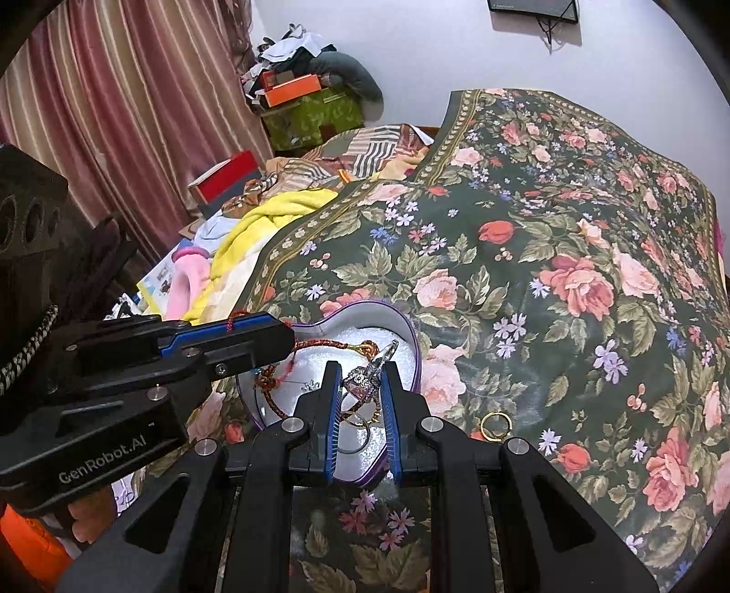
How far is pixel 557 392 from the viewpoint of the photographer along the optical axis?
12.7cm

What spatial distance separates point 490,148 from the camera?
40.6 centimetres

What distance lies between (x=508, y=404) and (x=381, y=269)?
13.7 centimetres

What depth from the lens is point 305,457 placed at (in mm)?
68

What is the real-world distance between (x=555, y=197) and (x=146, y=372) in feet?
1.537

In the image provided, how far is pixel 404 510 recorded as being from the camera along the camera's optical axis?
11.4 cm

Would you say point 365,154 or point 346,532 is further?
point 365,154

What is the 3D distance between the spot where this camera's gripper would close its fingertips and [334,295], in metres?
0.089

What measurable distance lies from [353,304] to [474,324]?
0.082 meters

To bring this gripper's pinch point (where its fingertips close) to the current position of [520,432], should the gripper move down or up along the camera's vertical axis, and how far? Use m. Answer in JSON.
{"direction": "down", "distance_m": 0.037}

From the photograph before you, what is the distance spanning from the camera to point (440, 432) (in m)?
0.073

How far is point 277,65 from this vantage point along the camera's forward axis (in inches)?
41.29

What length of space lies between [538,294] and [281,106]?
153.9 centimetres

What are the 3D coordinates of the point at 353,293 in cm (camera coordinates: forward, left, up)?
(20.6, 0.2, 0.6)

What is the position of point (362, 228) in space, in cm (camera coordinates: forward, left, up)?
(25.0, -0.6, 6.7)

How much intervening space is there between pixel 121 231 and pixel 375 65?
161.6 centimetres

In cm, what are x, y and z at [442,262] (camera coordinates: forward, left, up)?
(20.7, -6.6, 3.0)

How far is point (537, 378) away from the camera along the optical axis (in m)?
0.137

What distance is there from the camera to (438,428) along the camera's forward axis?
0.075m

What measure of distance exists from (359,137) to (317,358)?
39.93 inches

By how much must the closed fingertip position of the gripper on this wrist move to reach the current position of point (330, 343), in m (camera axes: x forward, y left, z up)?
(0.028, 0.015, 0.013)

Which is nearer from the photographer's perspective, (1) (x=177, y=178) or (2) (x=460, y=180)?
(2) (x=460, y=180)

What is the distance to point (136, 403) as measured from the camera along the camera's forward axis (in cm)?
5.8

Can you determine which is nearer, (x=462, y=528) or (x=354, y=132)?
(x=462, y=528)

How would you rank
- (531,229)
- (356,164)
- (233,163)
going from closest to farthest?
(531,229), (356,164), (233,163)

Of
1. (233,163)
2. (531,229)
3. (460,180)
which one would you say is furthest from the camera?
(233,163)

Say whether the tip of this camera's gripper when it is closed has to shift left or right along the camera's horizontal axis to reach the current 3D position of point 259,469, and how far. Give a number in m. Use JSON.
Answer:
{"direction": "left", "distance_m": 0.025}
